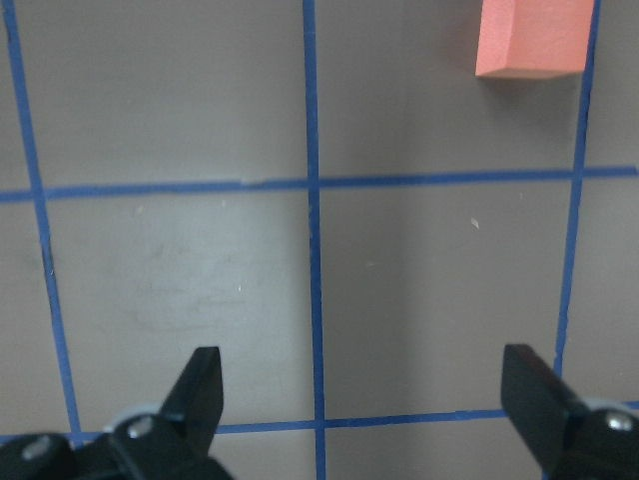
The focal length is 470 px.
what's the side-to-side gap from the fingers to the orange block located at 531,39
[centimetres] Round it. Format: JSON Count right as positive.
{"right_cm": 12}
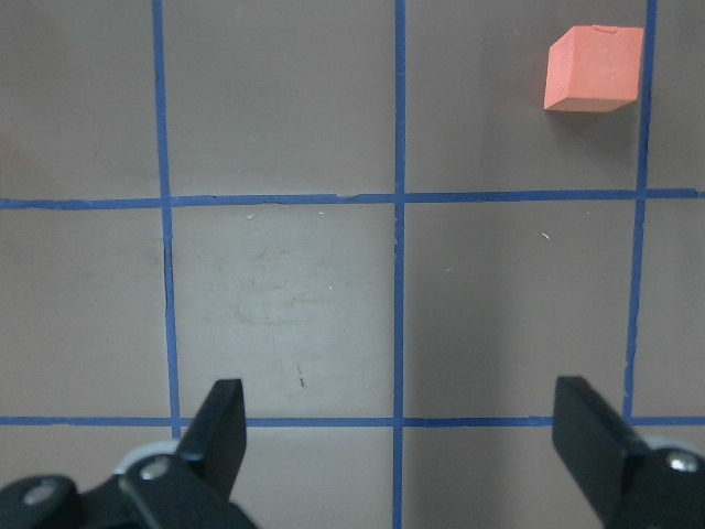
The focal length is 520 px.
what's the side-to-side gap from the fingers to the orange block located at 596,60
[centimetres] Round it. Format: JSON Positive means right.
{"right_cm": 18}
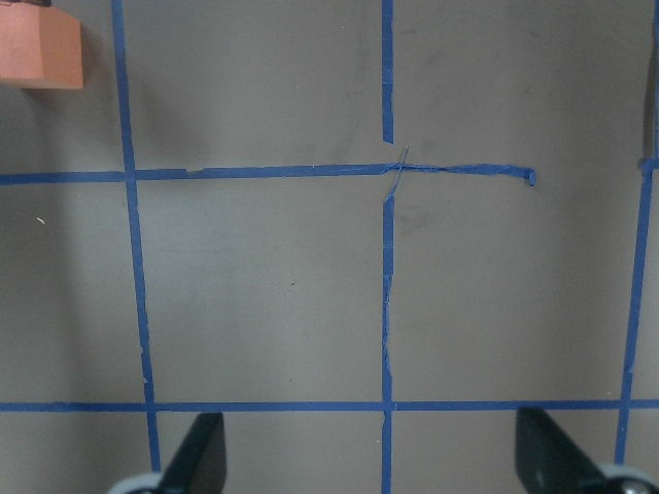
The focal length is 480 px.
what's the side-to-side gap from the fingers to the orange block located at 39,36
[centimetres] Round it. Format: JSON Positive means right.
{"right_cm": -25}
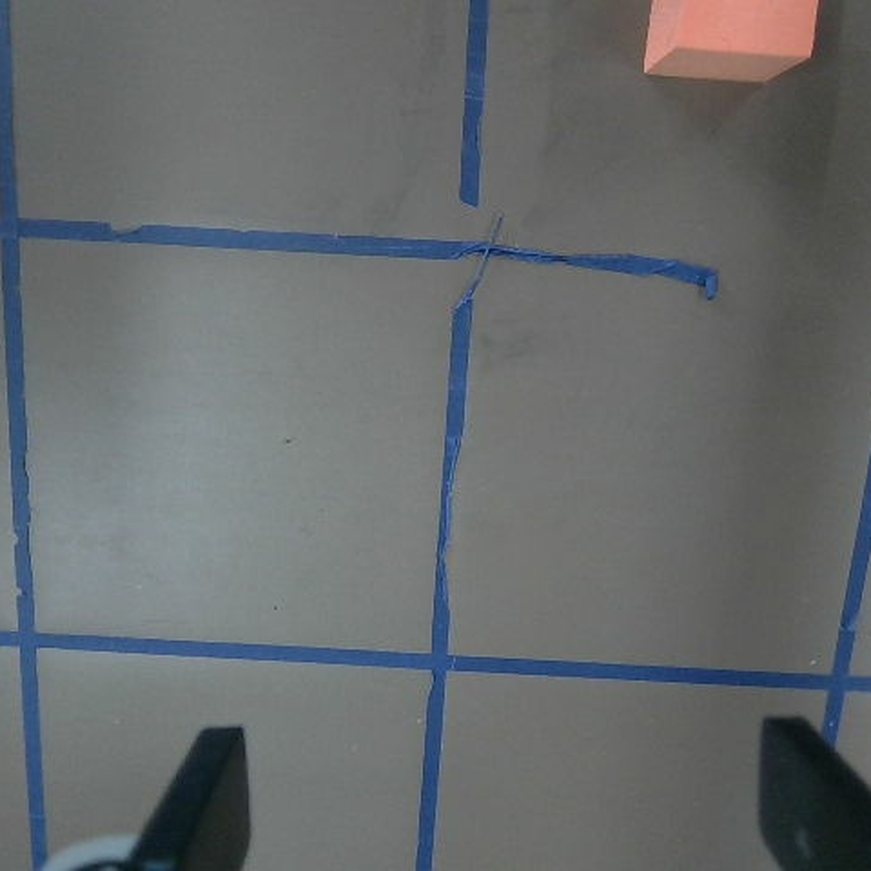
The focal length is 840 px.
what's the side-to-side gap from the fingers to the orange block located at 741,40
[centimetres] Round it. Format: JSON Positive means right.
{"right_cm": 12}
